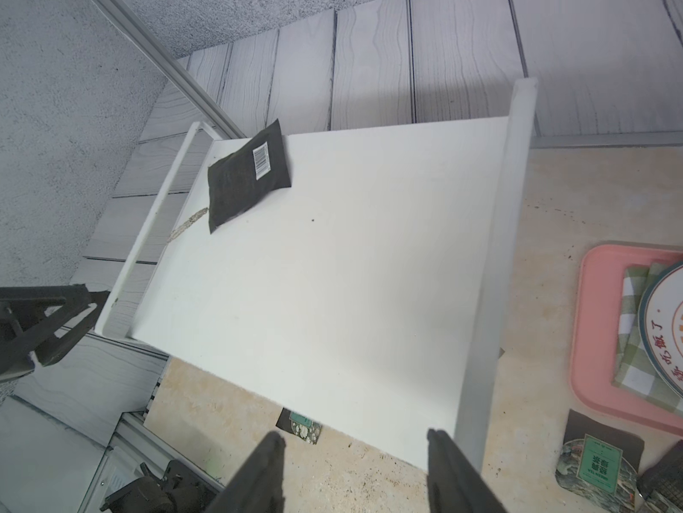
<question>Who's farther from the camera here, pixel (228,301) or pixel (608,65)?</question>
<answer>pixel (608,65)</answer>
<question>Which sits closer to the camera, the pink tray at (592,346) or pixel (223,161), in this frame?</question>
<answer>pixel (223,161)</answer>
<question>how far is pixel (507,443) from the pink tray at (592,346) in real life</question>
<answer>about 168 mm</answer>
